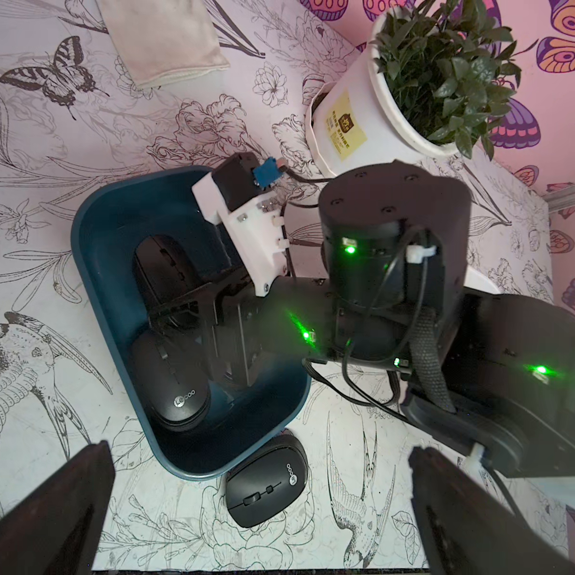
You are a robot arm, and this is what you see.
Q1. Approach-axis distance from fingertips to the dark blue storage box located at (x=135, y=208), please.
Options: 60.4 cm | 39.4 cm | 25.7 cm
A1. 25.7 cm

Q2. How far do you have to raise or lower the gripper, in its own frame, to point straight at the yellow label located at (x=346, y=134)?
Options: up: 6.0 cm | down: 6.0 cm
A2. up: 6.0 cm

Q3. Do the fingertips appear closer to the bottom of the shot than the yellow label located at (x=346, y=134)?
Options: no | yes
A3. yes

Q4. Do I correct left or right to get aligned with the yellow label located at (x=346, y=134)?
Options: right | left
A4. right

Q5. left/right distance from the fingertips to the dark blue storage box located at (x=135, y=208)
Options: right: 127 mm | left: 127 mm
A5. left: 127 mm

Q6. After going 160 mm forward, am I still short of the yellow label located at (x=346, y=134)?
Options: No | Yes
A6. Yes

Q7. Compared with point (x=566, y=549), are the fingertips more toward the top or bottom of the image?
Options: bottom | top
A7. top

